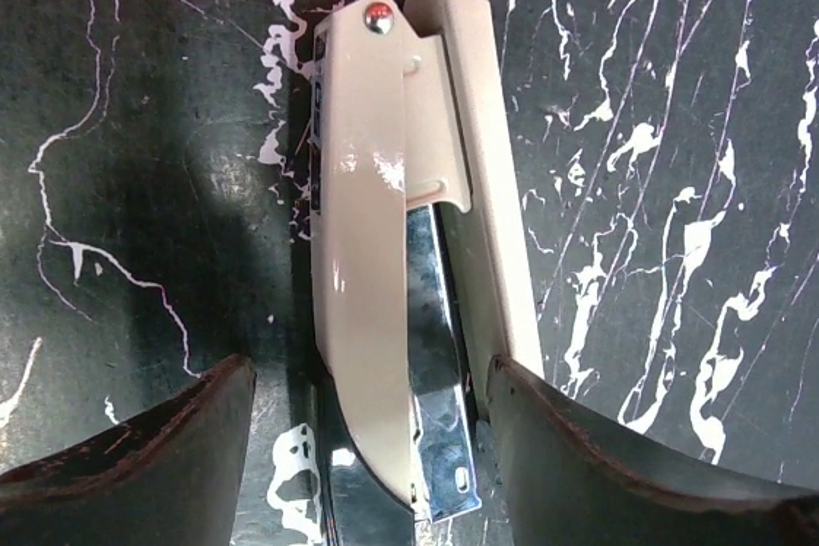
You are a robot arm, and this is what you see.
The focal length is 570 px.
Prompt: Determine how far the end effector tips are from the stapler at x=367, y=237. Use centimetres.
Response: 4

